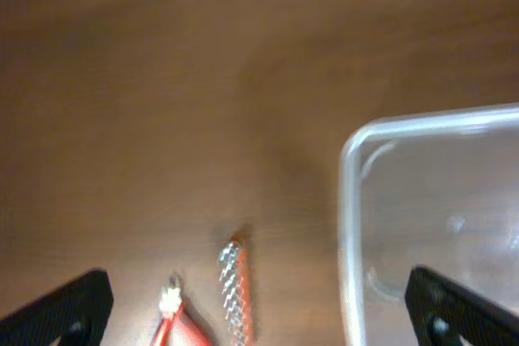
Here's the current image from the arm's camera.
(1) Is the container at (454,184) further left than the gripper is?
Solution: No.
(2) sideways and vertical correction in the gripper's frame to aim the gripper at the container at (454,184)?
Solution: Right: 6.6 inches; down: 2.1 inches.
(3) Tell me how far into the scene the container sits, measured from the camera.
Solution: 10.6 inches.
